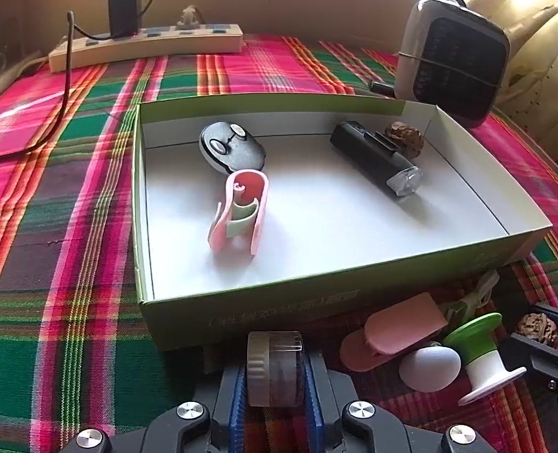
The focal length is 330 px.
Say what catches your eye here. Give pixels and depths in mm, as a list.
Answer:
- tablecloth (3, 273): 128 mm

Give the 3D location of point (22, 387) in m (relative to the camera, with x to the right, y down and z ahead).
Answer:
(-0.107, 0.063, 0.094)

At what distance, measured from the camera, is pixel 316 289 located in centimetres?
11.3

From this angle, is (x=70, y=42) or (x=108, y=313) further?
(x=70, y=42)

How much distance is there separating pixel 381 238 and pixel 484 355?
86 millimetres

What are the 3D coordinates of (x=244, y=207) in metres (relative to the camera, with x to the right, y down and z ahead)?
(-0.016, -0.009, 0.158)

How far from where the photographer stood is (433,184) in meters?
0.23

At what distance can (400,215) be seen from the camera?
0.638 ft

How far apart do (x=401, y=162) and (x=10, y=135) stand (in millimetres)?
313

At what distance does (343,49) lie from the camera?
0.47 meters

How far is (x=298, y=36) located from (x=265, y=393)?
0.57 m

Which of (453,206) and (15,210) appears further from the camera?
(453,206)

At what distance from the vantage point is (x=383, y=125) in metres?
0.25

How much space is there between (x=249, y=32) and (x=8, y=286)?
0.53 m

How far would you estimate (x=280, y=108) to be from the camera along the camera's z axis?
219 mm

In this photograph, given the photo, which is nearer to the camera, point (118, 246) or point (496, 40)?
point (118, 246)

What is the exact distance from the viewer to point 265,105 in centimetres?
21.4

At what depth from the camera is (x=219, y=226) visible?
0.14 metres
